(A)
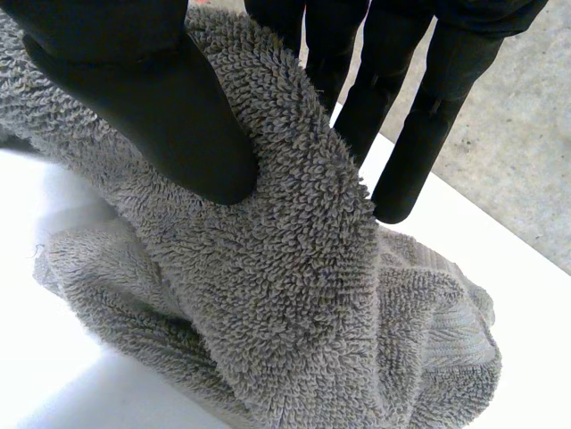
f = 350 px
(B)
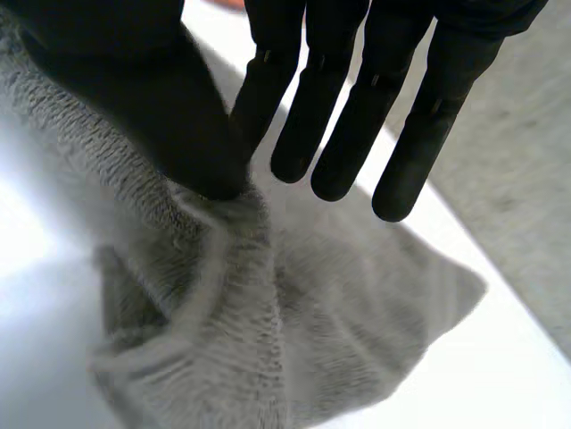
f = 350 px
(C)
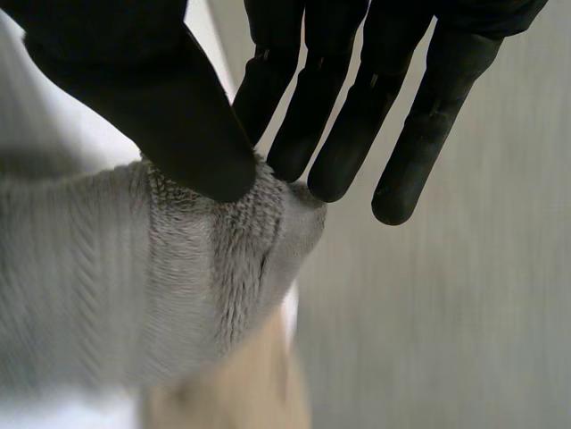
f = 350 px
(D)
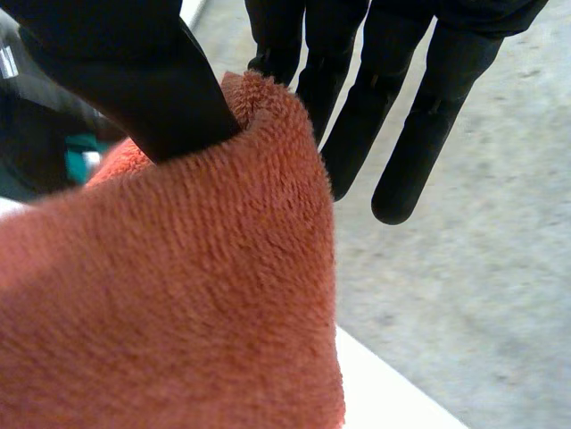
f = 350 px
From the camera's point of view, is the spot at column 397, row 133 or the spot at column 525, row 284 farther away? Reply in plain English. Comparing the spot at column 397, row 133 and the spot at column 525, row 284, the more distant object is the spot at column 397, row 133.
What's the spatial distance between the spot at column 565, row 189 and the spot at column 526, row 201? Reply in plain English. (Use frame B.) In the real scene, the spot at column 565, row 189 and the spot at column 526, row 201 are separated by 49 millimetres, point to point.
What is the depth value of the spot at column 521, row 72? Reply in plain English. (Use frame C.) The spot at column 521, row 72 is at a depth of 512 millimetres.
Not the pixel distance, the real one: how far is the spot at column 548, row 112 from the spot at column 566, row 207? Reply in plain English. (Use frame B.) The estimated distance from the spot at column 566, row 207 to the spot at column 548, row 112 is 140 millimetres.
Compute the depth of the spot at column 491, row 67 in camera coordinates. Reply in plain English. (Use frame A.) From where the picture was taken, the spot at column 491, row 67 is about 566 millimetres away.
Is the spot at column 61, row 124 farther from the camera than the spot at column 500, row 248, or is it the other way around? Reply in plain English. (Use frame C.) Comparing how far the spot at column 61, row 124 and the spot at column 500, row 248 are from the camera, the farther is the spot at column 500, row 248.
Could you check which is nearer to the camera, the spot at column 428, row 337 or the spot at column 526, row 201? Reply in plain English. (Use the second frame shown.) From the camera's viewpoint, the closer of the spot at column 428, row 337 and the spot at column 526, row 201 is the spot at column 428, row 337.
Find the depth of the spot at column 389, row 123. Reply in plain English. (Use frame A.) The distance between the lens and the spot at column 389, row 123 is 675 millimetres.
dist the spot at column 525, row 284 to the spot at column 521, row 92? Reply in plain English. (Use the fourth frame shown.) The distance of the spot at column 525, row 284 from the spot at column 521, row 92 is about 326 millimetres.
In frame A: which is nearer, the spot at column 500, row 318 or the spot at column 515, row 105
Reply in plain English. Between the spot at column 500, row 318 and the spot at column 515, row 105, the one closer to the camera is the spot at column 500, row 318.
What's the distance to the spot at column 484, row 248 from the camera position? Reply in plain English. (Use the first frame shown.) From the look of it, the spot at column 484, row 248 is 463 millimetres from the camera.
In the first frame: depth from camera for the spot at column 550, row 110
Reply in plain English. Along the camera's viewing axis, the spot at column 550, row 110 is 539 millimetres out.
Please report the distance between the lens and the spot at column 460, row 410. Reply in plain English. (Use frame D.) Relative to the camera, the spot at column 460, row 410 sits at a depth of 610 millimetres.
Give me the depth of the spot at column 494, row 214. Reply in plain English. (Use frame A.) From the look of it, the spot at column 494, row 214 is 615 millimetres from the camera.
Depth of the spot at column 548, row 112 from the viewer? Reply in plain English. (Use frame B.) Along the camera's viewing axis, the spot at column 548, row 112 is 502 millimetres out.
